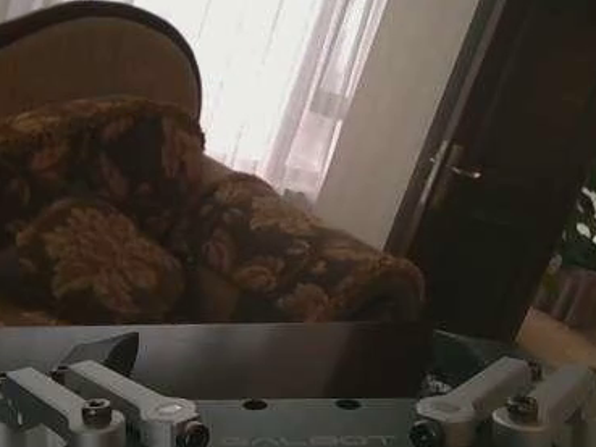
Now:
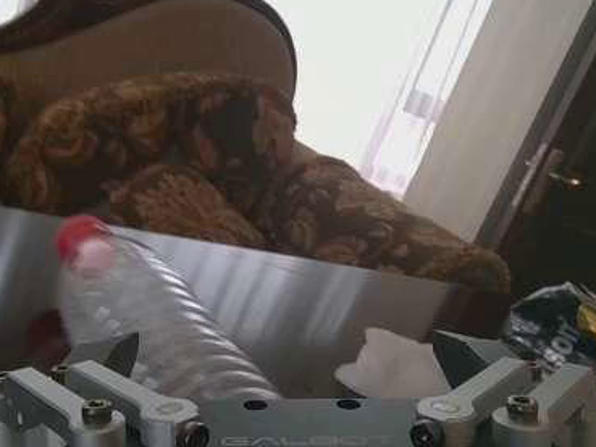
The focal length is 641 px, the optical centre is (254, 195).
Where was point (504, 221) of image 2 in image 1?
[414, 218]
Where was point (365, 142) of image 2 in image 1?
[275, 144]
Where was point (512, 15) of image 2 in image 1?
[406, 16]
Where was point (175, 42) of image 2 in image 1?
[72, 68]
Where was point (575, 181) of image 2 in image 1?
[477, 174]
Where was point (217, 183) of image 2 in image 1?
[128, 211]
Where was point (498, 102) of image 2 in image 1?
[399, 102]
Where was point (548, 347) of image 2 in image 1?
hidden
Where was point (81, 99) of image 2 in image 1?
out of view
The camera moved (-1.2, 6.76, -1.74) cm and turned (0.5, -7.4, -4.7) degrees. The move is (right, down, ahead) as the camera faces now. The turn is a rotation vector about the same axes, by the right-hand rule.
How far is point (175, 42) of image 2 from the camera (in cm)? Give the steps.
Same point in image 1: (72, 68)
Lens distortion: small
Without the rotation = (72, 68) rotated by (-0.5, 7.4, 4.7) degrees = (169, 66)
Shift in y = 66 - 42 = 24 px
Pixels from centre = 66 - 195 = -129 px
Depth = (focal length * move down - pixels from centre * move ahead) / shift = (641 * 6.76 - (-129) * (-1.74)) / 24 = (4333.16 - 224.46) / 24 = 4108.7 / 24 = 171.2 cm
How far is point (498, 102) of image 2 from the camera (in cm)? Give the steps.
Same point in image 1: (399, 102)
Lens distortion: small
Without the rotation = (399, 102) rotated by (-0.5, 7.4, 4.7) degrees = (496, 120)
Shift in y = 120 - 102 = 18 px
Pixels from centre = 120 - 195 = -75 px
Depth = (focal length * move down - pixels from centre * move ahead) / shift = (641 * 6.76 - (-75) * (-1.74)) / 18 = (4333.16 - 130.5) / 18 = 4202.66 / 18 = 233.5 cm
